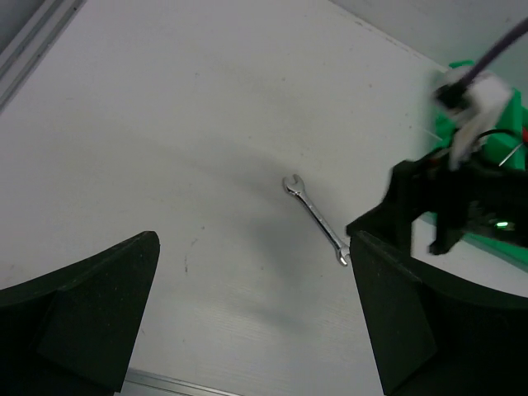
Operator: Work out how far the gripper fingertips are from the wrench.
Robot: 12.5 inches
